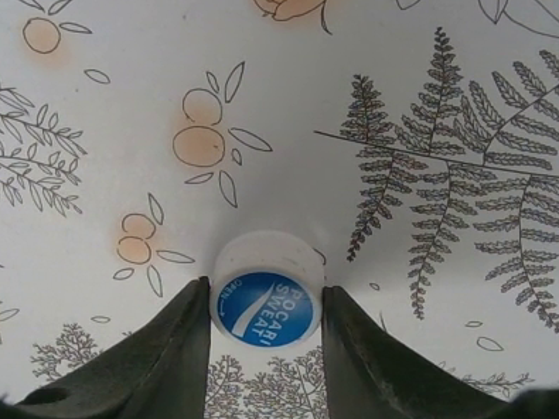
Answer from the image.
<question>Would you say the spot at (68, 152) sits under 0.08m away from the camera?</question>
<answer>No.</answer>
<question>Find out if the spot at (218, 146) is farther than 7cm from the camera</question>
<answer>Yes.</answer>
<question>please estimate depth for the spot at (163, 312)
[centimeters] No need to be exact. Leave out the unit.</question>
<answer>12</answer>
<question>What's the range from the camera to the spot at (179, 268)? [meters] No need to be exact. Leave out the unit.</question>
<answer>0.15</answer>
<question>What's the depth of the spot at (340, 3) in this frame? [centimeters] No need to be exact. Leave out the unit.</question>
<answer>12</answer>
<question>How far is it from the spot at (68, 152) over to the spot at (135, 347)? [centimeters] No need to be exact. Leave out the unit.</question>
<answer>6</answer>
